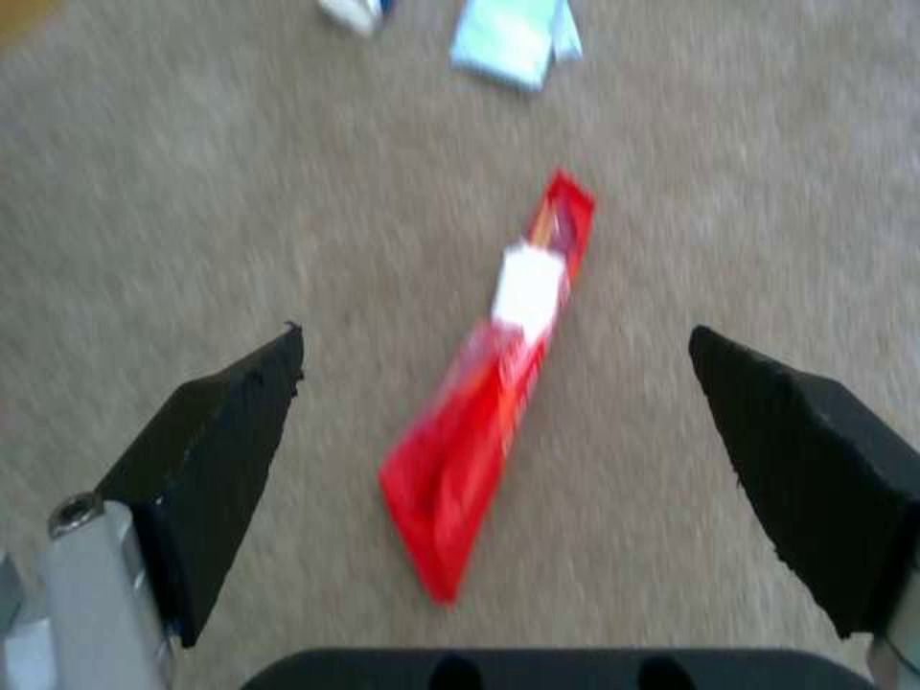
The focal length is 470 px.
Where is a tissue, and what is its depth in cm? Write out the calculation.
Location: (517, 39)
Endpoints: (451, 45), (581, 45)
Size in the image = 581 − 451 = 130 px
Physical size ≈ 10.8 cm
Distance = focal length × physical size ÷ size in the image = 470 × 10.8 ÷ 130 = 39.0 cm
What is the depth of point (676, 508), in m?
0.28
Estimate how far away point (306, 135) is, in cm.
37.9
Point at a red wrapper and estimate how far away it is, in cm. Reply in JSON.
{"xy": [490, 421], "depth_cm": 25.9}
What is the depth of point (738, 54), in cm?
37.7
